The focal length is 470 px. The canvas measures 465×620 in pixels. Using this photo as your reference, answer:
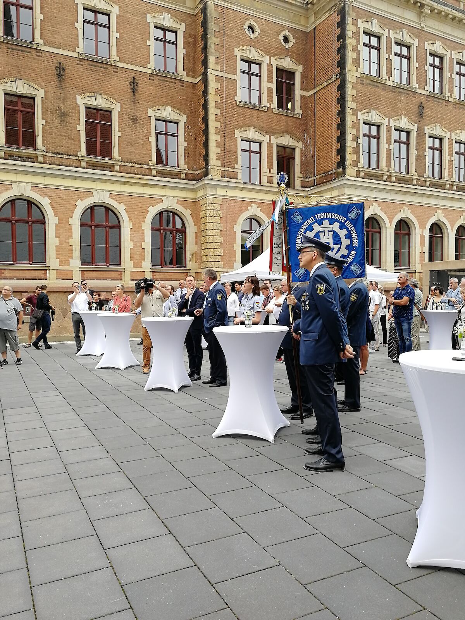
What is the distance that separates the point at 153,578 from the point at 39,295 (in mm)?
13027

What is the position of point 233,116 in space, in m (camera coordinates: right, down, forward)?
(0.03, -8.47, 20.75)

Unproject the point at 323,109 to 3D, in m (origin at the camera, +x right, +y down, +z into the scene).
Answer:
(4.30, -9.44, 22.31)

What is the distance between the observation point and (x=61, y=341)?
17000 millimetres

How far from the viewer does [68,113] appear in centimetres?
1814

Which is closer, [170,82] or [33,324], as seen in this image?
[33,324]

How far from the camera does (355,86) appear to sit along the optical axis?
848 inches

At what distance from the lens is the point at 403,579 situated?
102 inches

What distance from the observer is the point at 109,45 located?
62.0ft

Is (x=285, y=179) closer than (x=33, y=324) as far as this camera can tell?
Yes

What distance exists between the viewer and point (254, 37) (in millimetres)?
21094

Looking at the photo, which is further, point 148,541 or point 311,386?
point 311,386

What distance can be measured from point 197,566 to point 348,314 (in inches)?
180

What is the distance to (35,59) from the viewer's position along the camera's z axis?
17.5 metres

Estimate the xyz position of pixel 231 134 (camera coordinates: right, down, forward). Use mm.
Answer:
(-25, -7669, 20688)

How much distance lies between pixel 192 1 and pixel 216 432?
21.2 meters

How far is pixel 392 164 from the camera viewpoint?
75.7 feet

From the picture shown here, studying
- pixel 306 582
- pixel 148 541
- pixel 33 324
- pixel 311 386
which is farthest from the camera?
pixel 33 324

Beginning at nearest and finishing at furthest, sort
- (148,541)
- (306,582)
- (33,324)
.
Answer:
(306,582), (148,541), (33,324)

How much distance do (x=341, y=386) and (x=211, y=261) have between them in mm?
12861

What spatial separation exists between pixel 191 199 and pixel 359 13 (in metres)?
11.4

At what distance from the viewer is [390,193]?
22.9 m

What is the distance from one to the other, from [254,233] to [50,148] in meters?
14.0
